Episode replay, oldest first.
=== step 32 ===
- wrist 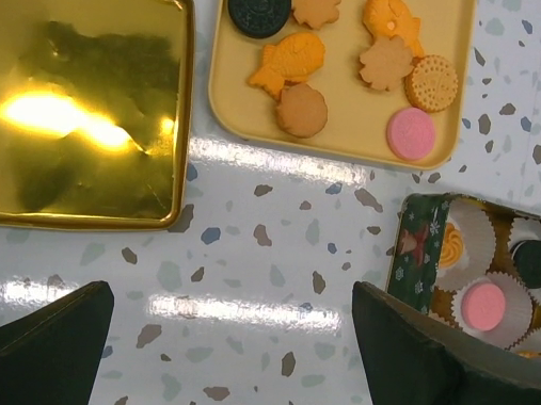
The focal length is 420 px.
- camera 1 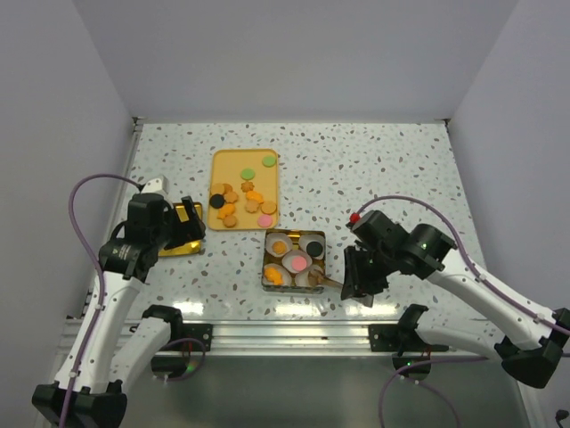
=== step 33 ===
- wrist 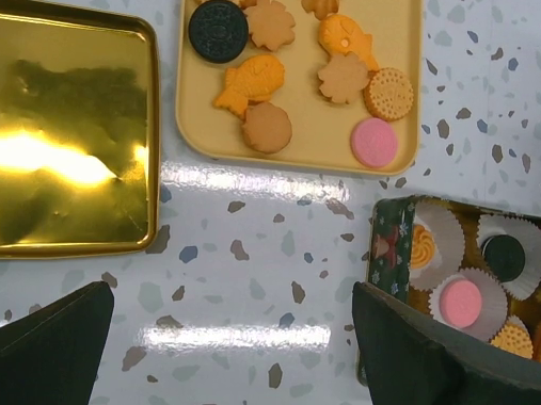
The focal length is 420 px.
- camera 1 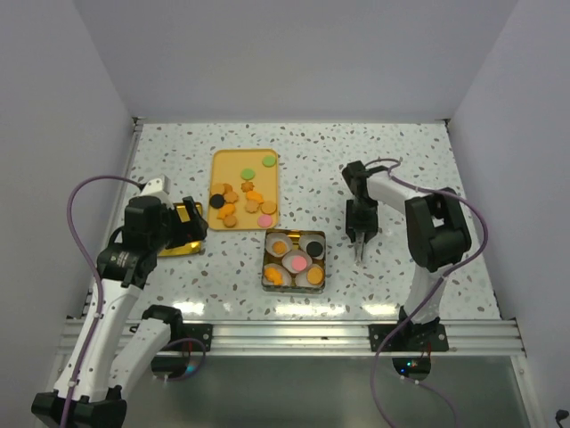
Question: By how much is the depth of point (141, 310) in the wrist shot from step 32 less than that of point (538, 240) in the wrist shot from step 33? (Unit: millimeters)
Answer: 106 mm

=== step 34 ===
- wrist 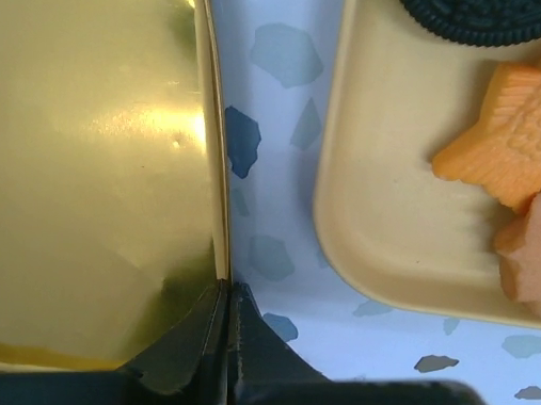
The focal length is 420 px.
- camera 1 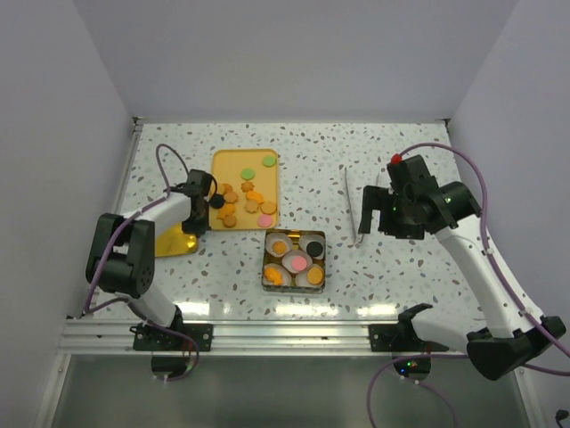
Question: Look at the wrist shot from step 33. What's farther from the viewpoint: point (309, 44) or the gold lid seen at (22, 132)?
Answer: point (309, 44)

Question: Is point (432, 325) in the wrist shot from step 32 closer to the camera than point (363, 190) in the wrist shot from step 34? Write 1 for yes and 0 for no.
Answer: 1

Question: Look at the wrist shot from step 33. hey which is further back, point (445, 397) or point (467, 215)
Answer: point (467, 215)

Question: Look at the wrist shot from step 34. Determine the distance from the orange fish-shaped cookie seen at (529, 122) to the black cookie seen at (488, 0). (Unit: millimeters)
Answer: 30 mm

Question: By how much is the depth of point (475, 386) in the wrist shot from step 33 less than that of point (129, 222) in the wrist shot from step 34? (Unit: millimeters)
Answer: 70 mm

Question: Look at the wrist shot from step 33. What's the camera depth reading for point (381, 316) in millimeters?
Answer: 116 mm

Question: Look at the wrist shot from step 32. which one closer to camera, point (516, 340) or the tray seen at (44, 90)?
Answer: the tray seen at (44, 90)

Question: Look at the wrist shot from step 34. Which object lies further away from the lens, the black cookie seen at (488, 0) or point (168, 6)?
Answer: point (168, 6)

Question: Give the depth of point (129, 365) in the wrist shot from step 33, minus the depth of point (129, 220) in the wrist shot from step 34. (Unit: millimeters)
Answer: 160 mm

